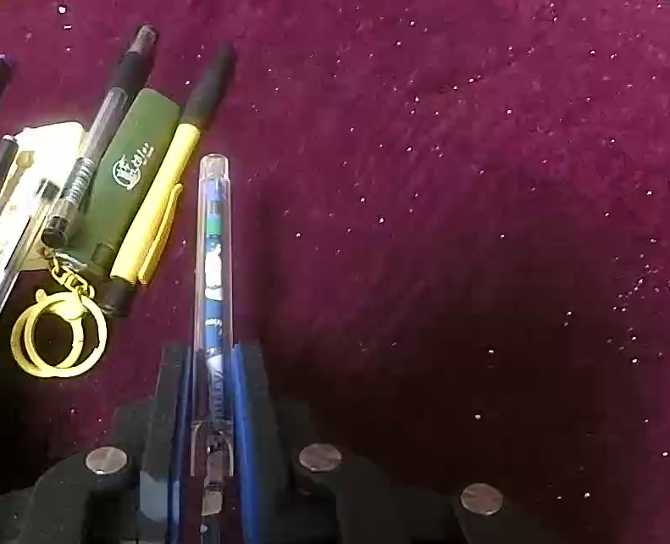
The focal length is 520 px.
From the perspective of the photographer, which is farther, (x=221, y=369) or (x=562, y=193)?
(x=562, y=193)

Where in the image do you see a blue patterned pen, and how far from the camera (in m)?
(213,260), 0.133 m

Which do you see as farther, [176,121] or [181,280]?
[176,121]

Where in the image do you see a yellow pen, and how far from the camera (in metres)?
(160, 205), 0.176 metres

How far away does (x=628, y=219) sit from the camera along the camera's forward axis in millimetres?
153

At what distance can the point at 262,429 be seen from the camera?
0.090m

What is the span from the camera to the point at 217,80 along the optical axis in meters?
0.204

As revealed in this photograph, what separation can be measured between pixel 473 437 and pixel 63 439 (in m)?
0.124

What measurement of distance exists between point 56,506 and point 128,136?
154mm

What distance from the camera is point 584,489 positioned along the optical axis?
121 mm

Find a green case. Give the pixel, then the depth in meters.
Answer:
(135,171), 0.180 meters

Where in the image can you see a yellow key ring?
(58, 332)

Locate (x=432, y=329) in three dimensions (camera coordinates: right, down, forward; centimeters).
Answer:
(2.8, 1.7, 14.9)

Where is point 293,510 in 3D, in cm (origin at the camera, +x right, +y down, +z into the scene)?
(-0.5, 3.7, 7.5)

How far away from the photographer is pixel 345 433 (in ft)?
0.454

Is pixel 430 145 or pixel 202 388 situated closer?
pixel 202 388

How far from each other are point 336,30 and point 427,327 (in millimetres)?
140

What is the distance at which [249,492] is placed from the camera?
0.078 meters

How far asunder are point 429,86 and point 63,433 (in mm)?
181

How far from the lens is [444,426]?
0.444 feet

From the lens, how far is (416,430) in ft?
0.447
